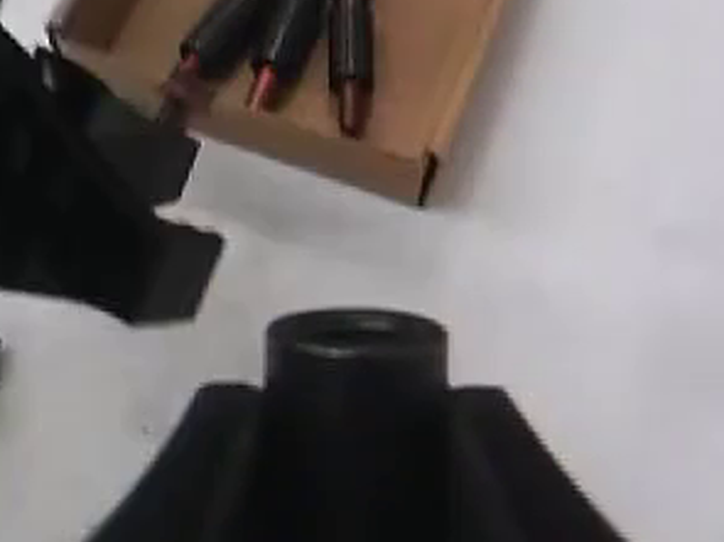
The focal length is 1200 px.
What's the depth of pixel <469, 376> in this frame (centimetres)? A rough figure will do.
43 centimetres
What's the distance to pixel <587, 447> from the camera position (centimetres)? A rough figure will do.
42 centimetres
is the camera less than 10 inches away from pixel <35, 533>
no
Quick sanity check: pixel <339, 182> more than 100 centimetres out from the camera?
no
